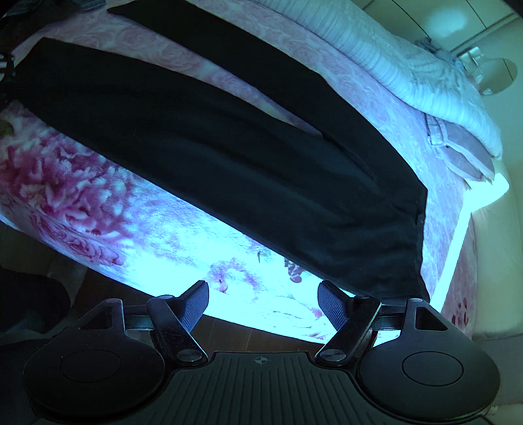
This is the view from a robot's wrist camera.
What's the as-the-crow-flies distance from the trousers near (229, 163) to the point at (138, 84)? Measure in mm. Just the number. 201
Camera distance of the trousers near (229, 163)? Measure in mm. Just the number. 329
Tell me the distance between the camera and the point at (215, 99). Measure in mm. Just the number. 349
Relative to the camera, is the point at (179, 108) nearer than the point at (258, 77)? Yes
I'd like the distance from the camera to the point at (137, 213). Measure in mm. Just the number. 286
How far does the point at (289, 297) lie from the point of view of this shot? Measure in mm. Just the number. 360
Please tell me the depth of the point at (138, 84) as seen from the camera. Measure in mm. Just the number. 296
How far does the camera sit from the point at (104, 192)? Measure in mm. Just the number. 271
